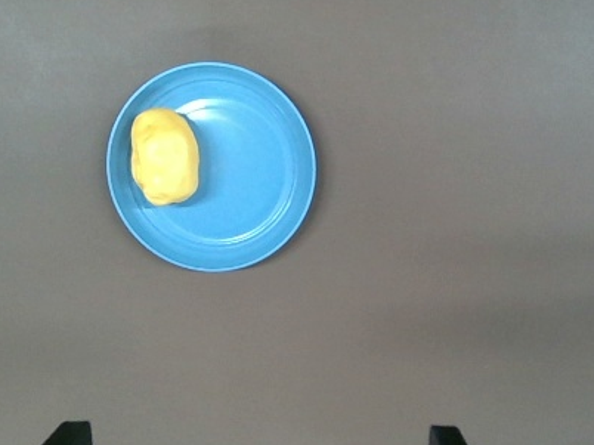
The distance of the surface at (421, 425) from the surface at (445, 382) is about 5.4 centimeters.
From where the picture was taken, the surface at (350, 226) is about 57.3 centimeters away.
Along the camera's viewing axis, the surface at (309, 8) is 54.0 centimeters out.
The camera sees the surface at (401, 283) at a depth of 58.2 centimeters.
